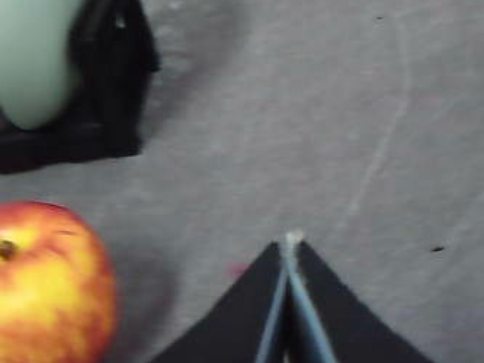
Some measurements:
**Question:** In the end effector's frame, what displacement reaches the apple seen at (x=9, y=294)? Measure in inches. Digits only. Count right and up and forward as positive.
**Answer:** (-3.7, -2.3, 2.9)

